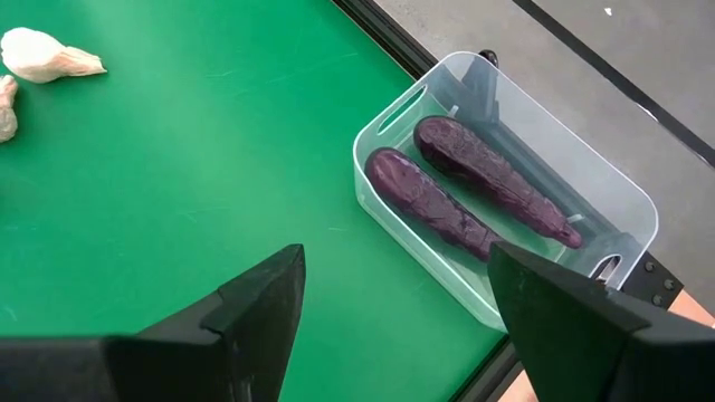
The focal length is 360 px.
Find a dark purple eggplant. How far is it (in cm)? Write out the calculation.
Pixel: (450, 145)
Edges: (417, 125), (578, 232)
Span in the image = √((578 - 417)² + (232 - 125)²) = 193 px
Physical span ≈ 16.1 cm
Distance = focal length × physical span / span in the image = 360 × 16.1 / 193 = 30.0 cm
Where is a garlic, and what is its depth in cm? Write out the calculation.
Pixel: (40, 60)
Edges: (41, 81), (59, 42)
Span in the image = √((59 - 41)² + (81 - 42)²) = 43 px
Physical span ≈ 3.6 cm
Distance = focal length × physical span / span in the image = 360 × 3.6 / 43 = 30.1 cm
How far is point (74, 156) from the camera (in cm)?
30.7
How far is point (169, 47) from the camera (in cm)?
34.7
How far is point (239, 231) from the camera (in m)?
0.30
